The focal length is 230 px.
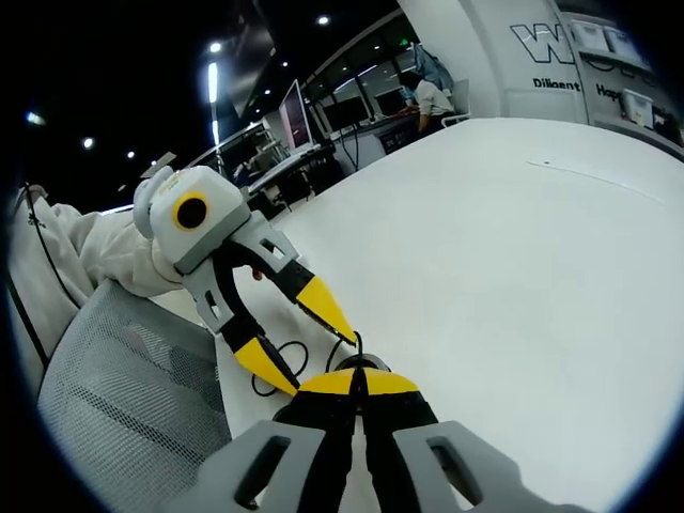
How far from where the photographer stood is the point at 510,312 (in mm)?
137

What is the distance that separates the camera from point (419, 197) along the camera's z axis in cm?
34.0

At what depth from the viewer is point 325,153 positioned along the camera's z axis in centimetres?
72.3

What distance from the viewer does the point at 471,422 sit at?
0.095 metres

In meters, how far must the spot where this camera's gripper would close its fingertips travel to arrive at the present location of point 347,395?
0.051

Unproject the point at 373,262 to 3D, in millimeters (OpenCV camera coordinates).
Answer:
(25, 0, 259)

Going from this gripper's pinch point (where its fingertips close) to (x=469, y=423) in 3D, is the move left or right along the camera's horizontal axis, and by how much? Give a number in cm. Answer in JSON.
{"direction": "right", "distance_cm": 6.5}

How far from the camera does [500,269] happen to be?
6.70 inches

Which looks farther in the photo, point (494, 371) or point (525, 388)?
point (494, 371)

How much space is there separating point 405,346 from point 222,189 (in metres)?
0.177

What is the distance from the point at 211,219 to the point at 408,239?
8.25 inches

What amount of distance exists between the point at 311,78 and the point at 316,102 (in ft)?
1.915

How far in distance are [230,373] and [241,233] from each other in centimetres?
16.0

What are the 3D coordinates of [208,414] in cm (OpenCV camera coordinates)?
(-16.6, 17.6, 18.0)

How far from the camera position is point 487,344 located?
0.129 m

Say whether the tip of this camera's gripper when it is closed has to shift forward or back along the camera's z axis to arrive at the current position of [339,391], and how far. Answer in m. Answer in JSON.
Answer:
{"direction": "back", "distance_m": 0.047}

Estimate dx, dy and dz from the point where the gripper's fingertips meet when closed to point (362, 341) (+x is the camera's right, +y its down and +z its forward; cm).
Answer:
(0.5, 0.3, 5.4)

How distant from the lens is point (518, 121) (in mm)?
557

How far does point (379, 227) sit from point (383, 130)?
187.3 cm

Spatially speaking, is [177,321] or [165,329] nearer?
[165,329]

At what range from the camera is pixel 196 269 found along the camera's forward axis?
0.500 feet

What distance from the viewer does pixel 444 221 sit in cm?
26.3

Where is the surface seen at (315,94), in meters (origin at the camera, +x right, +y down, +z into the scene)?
(-0.739, -3.471, 3.708)

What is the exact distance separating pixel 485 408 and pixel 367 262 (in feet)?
0.650

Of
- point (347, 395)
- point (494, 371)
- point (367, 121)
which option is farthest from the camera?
point (367, 121)

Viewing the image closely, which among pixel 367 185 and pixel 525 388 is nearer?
pixel 525 388

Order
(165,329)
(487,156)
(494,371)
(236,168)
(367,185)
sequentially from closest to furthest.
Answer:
1. (494,371)
2. (165,329)
3. (487,156)
4. (367,185)
5. (236,168)
